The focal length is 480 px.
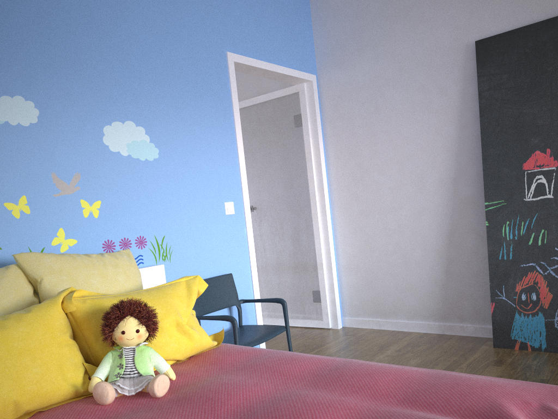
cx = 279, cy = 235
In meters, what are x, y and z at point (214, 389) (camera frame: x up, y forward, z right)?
(-0.49, 1.54, -0.21)

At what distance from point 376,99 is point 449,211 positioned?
1035 millimetres

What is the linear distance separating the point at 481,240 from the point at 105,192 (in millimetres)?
2465

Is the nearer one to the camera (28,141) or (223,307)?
(28,141)

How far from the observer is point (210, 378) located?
1.70 metres

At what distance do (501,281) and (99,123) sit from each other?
2.59 m

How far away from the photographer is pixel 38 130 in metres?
2.25

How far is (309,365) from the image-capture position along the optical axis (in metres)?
1.71

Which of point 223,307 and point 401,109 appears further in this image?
point 401,109

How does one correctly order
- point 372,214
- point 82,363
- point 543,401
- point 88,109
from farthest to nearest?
1. point 372,214
2. point 88,109
3. point 82,363
4. point 543,401

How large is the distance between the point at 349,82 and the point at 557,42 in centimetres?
147

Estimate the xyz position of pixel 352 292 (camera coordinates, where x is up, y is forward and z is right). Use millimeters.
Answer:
(-474, 4047, 619)

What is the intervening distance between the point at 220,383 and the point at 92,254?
3.12 feet

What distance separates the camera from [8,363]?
1460 millimetres

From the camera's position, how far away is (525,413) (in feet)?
3.96

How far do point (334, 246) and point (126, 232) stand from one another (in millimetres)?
2002

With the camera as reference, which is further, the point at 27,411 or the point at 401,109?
the point at 401,109

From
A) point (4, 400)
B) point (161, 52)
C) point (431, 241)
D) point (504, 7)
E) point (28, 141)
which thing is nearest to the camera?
point (4, 400)

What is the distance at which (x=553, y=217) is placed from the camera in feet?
9.56

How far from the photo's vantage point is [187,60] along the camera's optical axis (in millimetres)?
2965

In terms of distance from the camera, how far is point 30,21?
224cm

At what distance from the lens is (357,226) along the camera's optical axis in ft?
13.0

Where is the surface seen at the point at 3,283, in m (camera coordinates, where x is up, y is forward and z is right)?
(-0.18, 1.84, -1.05)
